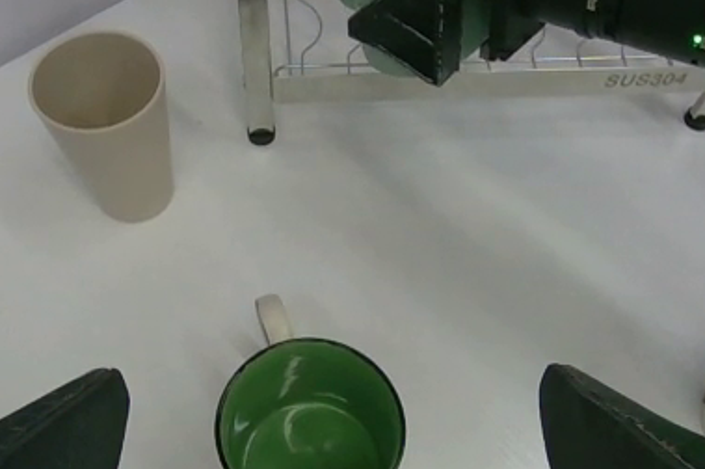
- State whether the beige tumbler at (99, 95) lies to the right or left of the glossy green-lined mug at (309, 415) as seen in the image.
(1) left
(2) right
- 1
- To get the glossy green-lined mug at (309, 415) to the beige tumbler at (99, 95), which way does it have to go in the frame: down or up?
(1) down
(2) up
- 2
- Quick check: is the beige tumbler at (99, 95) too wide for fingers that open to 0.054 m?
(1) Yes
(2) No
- 1
